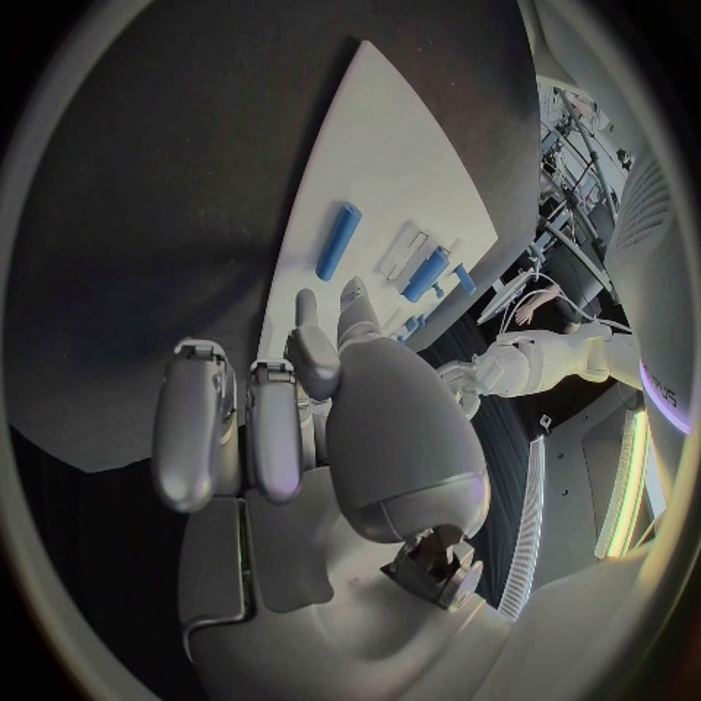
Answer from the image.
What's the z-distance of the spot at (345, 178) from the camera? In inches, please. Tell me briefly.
The estimated depth of the spot at (345, 178) from the camera is 4.2 in.

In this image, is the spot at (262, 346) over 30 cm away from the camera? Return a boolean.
False

